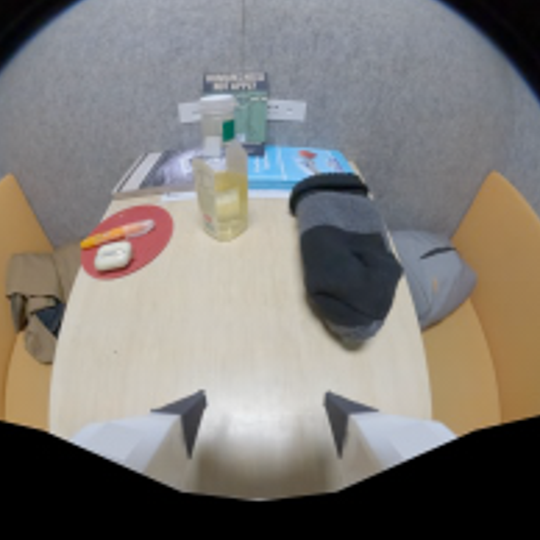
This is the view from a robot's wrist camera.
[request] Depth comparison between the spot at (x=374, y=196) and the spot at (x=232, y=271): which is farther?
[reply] The spot at (x=374, y=196).
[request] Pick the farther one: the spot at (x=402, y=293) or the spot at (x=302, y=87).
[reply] The spot at (x=302, y=87).
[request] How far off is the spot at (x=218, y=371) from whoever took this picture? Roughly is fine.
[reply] 227 mm.
